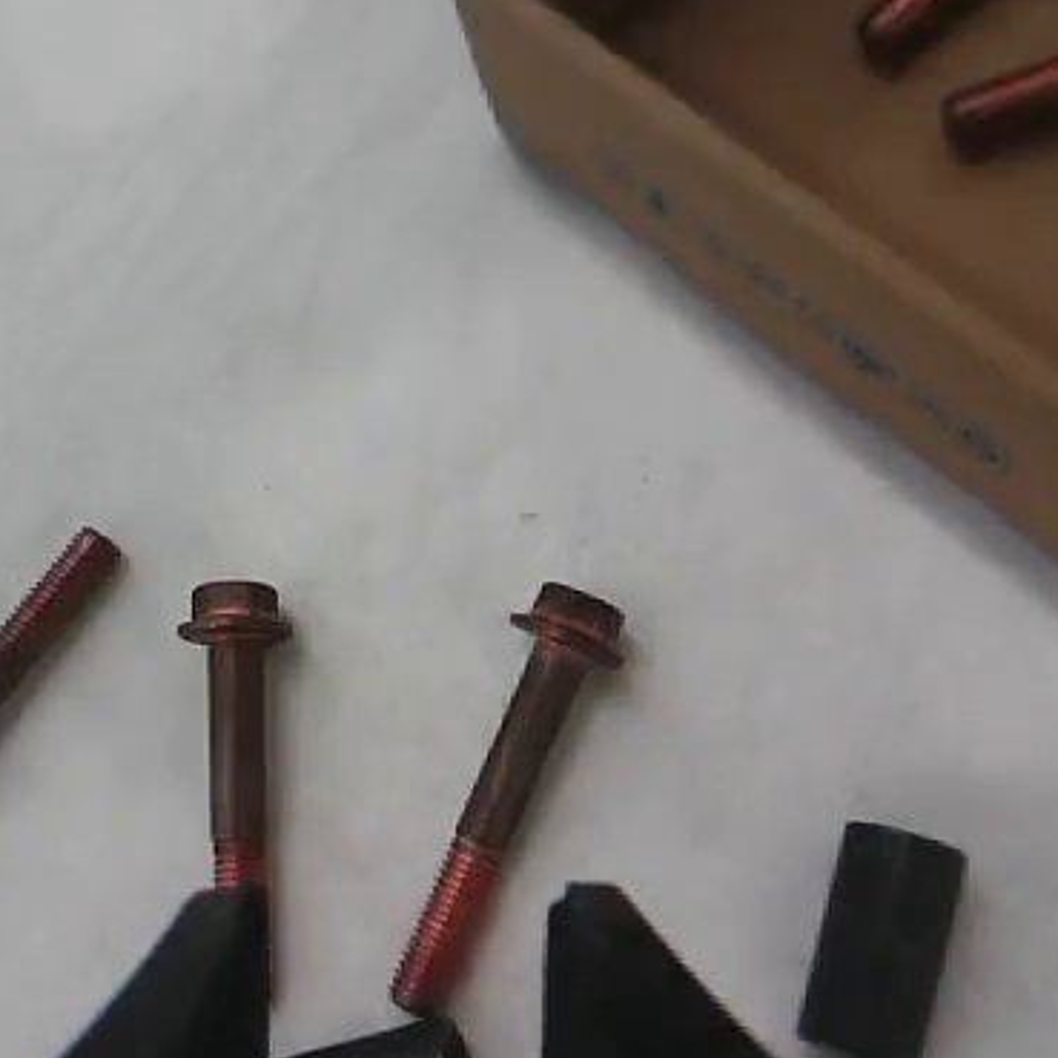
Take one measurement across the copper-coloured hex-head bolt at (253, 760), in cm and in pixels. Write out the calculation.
True span ≈ 5.0 cm
Opposite edges: (227, 580), (269, 863)
Apparent span = sqrt((269 - 227)^2 + (863 - 580)^2) = 286 px
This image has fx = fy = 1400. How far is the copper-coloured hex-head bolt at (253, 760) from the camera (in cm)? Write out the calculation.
Distance = focal length * true span / apparent span = 1400 * 5.0 / 286 = 24.5 cm
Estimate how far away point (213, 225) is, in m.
0.280
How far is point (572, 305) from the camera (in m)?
0.258
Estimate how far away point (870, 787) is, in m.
0.223
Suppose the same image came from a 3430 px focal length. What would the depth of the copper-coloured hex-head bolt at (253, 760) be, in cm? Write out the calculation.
Distance = focal length * true span / apparent span = 3430 * 5.0 / 286 = 60.0 cm
